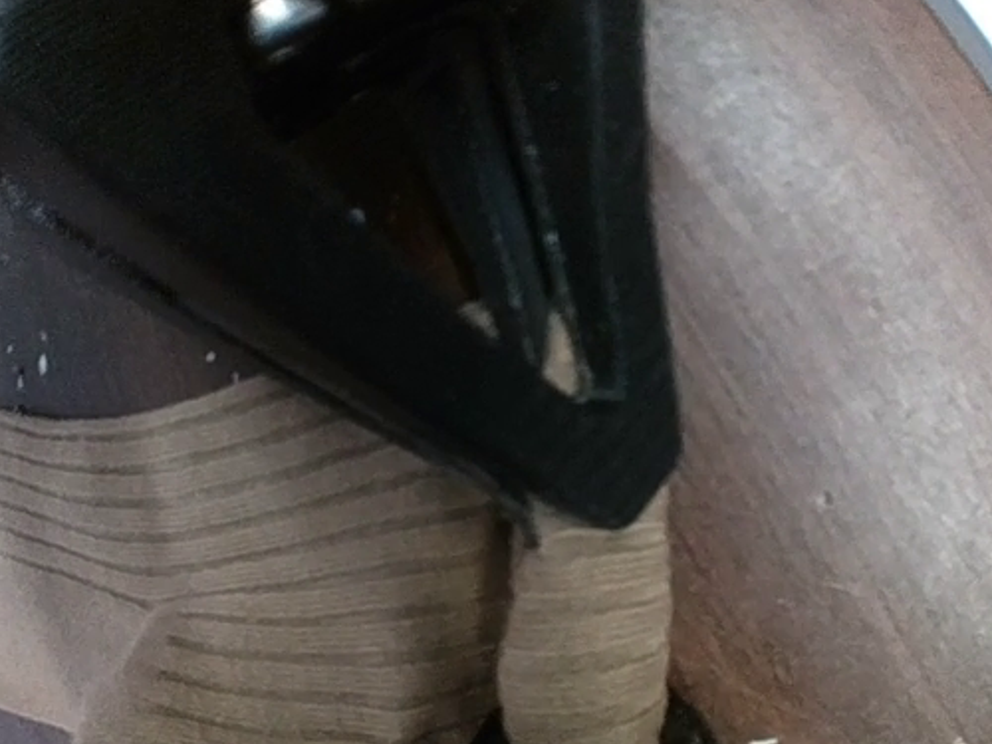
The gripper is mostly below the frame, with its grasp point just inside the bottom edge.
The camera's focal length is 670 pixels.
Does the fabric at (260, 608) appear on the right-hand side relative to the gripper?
no
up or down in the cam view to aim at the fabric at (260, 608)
up
